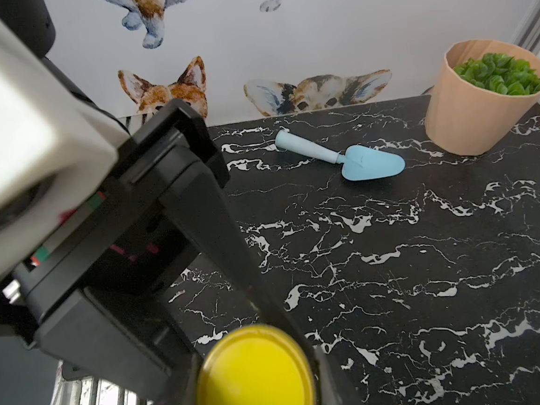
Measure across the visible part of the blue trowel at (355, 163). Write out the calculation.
True span ≈ 18.8 cm
Edge pixels: (276, 147), (399, 172)
Span in pixels = √((399 - 276)² + (172 - 147)²) = 126 px
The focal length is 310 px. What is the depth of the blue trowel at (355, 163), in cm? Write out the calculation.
Depth = focal length · true span / span in pixels = 310 · 18.8 / 126 = 46.3 cm
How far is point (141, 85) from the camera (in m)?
0.539
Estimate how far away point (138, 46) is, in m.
0.491
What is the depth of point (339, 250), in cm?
41.4
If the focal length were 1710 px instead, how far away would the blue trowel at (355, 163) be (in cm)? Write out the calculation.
Depth = focal length · true span / span in pixels = 1710 · 18.8 / 126 = 255.1 cm
